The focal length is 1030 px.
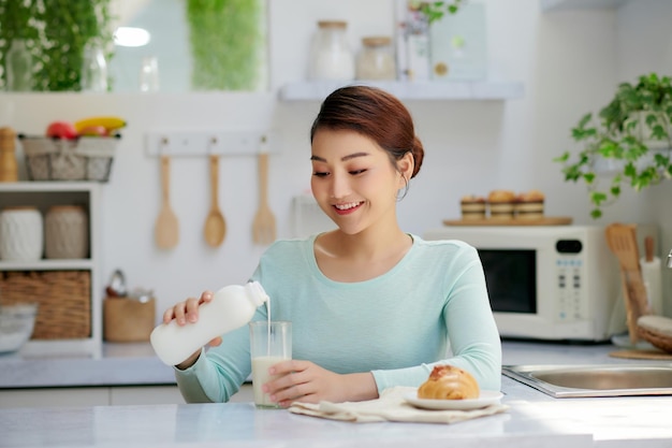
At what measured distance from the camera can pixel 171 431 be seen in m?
1.38

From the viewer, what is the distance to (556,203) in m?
3.40

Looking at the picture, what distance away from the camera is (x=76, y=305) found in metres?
3.00

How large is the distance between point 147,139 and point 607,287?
1470 mm

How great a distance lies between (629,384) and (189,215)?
155cm

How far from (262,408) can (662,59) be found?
198cm

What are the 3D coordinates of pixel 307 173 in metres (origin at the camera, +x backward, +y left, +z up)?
(-3.30, 0.09, 0.16)

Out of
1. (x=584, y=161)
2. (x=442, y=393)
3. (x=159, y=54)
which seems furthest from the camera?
(x=159, y=54)

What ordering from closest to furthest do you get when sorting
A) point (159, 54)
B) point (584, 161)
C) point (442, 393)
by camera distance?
point (442, 393) → point (584, 161) → point (159, 54)

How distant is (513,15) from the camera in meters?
3.39

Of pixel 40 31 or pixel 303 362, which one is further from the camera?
pixel 40 31

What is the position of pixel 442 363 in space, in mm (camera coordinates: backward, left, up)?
(-1609, -167, -219)

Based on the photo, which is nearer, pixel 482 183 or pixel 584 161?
pixel 584 161

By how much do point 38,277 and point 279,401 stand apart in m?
1.66

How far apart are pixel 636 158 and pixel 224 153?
1284mm

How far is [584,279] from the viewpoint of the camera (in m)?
2.85

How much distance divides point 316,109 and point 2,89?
1.00 meters

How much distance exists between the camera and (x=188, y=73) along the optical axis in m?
3.36

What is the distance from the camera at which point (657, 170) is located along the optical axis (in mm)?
2820

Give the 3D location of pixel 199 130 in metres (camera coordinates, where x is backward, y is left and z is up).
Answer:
(-3.27, 0.44, 0.30)

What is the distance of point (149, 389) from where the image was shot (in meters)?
2.71

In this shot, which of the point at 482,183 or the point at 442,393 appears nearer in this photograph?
the point at 442,393

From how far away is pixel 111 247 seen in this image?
3.23 m
